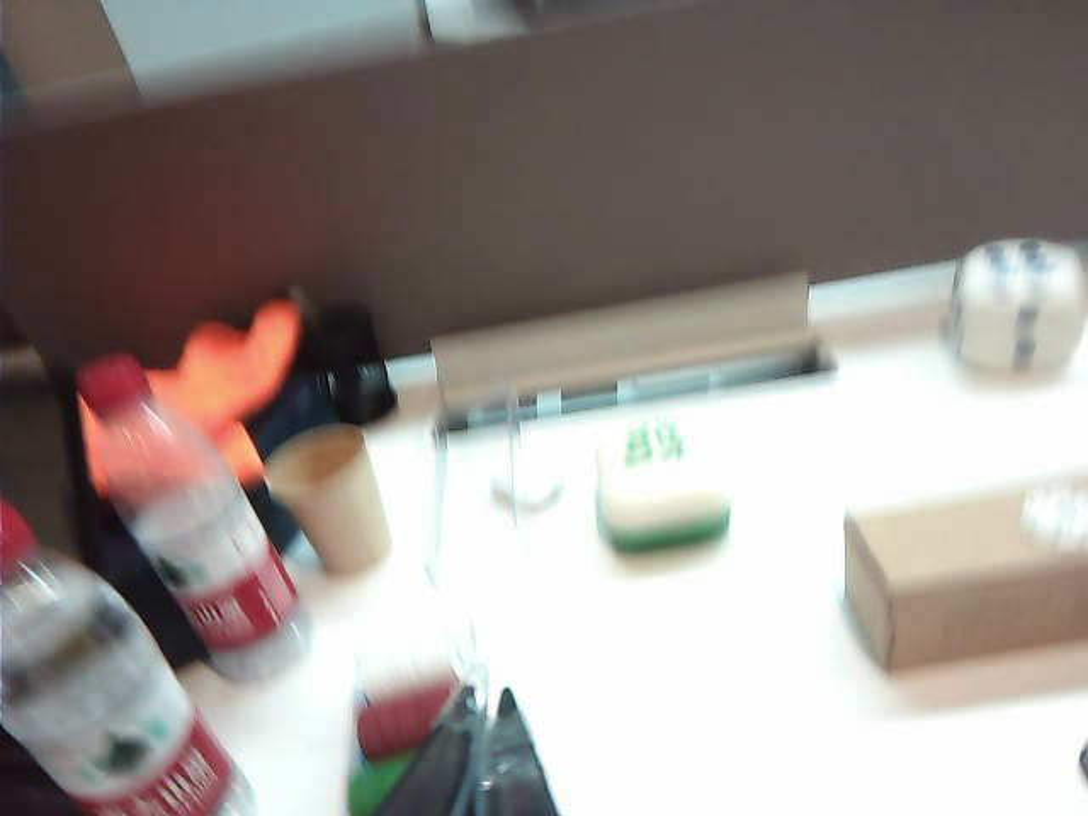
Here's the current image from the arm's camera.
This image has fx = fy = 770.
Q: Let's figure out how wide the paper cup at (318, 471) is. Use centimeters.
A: Close to 5.9 cm.
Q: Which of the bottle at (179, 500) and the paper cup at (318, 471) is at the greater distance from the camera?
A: Probably the paper cup.
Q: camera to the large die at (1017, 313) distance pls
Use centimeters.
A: About 59.2 cm from the camera.
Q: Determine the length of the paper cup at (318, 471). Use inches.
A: around 4.2 in
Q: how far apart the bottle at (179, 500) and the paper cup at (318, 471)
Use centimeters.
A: My estimate is 14.5 cm.
